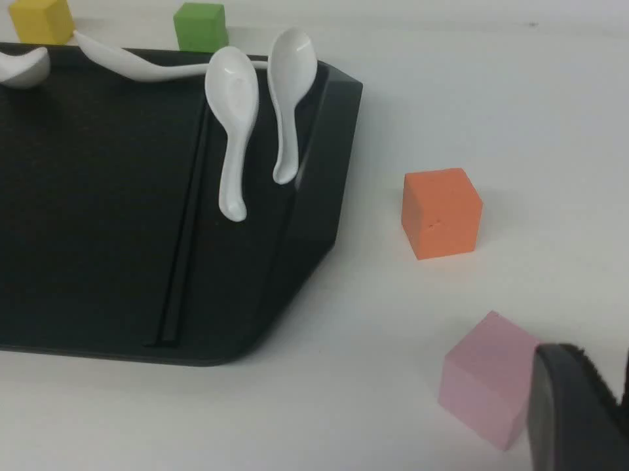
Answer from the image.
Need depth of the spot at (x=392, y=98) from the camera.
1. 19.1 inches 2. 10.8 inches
1.
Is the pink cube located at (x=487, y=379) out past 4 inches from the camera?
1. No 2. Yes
2.
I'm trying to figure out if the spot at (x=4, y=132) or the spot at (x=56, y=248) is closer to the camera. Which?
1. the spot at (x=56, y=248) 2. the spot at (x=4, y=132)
1.
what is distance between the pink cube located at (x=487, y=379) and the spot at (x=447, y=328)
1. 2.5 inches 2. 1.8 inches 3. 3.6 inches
1.
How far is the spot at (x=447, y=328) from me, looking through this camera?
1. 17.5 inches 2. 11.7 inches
2.
